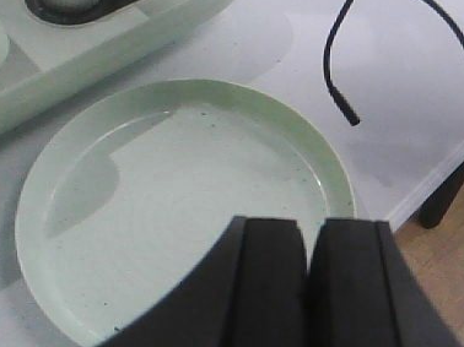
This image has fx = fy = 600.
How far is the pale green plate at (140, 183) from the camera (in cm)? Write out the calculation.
True size ≈ 18.3 cm
Opposite edges: (18, 257), (314, 129)
Apparent size = √((314 − 18)² + (257 − 129)²) = 322 px
Depth = focal length × true size ÷ apparent size = 600 × 18.3 ÷ 322 = 34.1 cm
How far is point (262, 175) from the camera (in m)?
0.380
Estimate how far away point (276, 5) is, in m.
0.484
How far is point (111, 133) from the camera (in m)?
0.377
